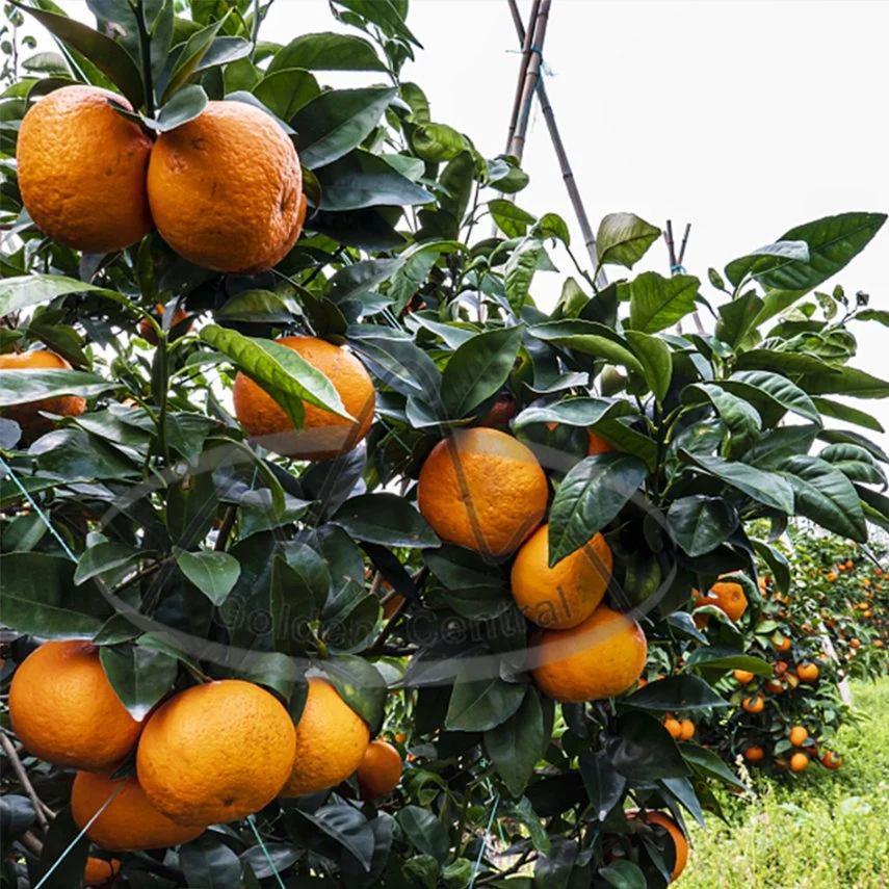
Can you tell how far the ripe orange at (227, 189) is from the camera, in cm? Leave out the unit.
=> 67.4
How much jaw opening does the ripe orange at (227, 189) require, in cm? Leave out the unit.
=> 7.6
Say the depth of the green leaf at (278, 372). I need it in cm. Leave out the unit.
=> 66.0
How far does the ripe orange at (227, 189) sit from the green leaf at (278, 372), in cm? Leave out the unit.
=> 9.4
